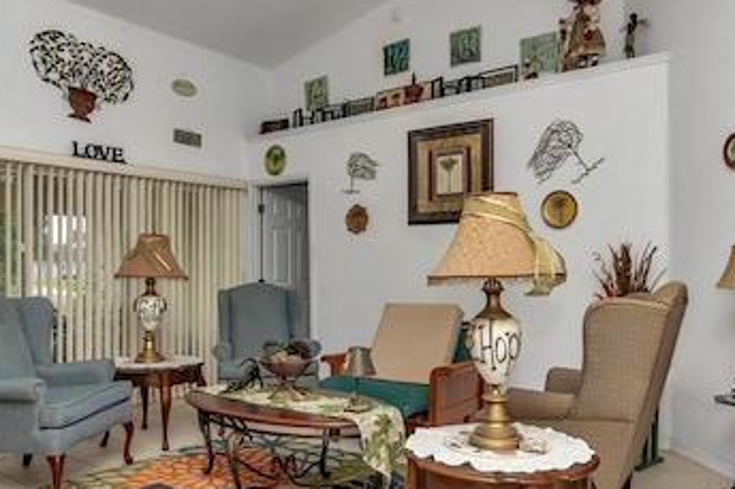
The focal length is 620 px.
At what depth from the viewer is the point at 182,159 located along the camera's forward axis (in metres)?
5.95

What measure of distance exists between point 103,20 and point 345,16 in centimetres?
211

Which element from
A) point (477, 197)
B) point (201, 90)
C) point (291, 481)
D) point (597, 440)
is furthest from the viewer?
point (201, 90)

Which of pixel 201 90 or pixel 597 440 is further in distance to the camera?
pixel 201 90

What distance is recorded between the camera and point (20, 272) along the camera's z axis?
4.72m

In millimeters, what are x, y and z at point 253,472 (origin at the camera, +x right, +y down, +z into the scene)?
(-665, 1338, 3585)

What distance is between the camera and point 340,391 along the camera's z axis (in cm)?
401

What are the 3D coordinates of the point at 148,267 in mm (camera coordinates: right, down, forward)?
(-1633, 184, 4674)

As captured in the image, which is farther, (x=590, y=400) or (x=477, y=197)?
(x=590, y=400)

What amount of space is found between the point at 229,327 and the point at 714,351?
11.2 feet

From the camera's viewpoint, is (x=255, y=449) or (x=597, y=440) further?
(x=255, y=449)

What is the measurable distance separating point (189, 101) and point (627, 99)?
3918mm

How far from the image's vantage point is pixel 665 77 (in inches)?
161

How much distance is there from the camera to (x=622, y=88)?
14.0 feet

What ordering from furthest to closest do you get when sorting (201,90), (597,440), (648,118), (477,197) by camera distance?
(201,90)
(648,118)
(597,440)
(477,197)

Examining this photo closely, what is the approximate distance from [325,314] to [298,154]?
158 cm

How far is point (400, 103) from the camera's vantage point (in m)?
5.59

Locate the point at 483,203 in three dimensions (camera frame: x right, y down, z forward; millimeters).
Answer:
(405, -137, 2160)

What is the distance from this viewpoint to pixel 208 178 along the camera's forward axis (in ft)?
19.8

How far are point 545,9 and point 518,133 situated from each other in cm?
103

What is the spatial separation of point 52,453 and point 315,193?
11.3 ft

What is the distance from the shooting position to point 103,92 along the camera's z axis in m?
5.35

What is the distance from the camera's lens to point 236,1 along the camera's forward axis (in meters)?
5.51
